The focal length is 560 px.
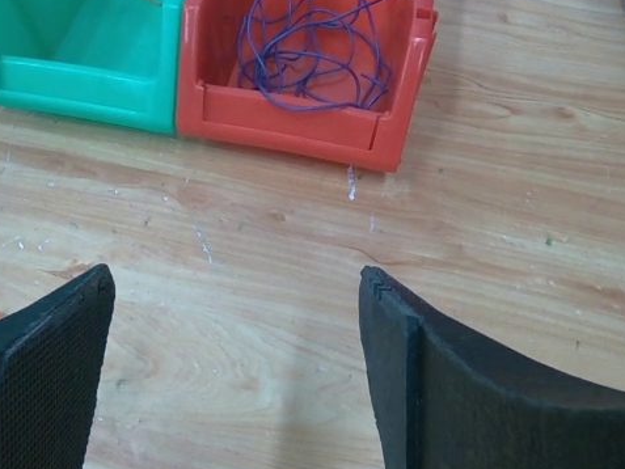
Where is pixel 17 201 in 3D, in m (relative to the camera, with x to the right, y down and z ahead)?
(-0.169, -0.019, 0.307)

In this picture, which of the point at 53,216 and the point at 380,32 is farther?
the point at 380,32

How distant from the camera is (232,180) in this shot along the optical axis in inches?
12.49

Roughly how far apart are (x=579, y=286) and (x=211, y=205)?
19.4 cm

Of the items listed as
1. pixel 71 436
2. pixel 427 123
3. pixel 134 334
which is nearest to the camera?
pixel 71 436

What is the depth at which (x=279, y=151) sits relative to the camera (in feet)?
1.071

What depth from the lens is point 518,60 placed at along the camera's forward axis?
0.363m

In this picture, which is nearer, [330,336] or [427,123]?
[330,336]

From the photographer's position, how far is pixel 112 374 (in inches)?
10.47

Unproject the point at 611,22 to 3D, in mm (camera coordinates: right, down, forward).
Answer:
(194, -139, 380)

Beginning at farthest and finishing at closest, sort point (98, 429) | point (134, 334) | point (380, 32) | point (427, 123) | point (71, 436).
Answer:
point (380, 32) → point (427, 123) → point (134, 334) → point (98, 429) → point (71, 436)

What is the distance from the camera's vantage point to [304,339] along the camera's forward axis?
277 millimetres

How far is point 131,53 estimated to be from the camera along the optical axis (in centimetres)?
35.7

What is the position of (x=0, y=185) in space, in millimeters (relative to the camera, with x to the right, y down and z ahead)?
(-182, -28, 311)

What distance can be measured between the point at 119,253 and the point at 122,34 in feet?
0.535

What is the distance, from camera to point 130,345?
27.2 cm

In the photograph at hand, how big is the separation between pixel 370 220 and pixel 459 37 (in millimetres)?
151

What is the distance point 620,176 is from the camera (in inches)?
12.80

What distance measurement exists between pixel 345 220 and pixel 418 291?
0.175 feet

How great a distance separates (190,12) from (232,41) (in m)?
0.067

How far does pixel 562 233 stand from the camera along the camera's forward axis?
0.308 metres

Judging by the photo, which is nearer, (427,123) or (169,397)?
(169,397)

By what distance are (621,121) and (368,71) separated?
0.492 feet
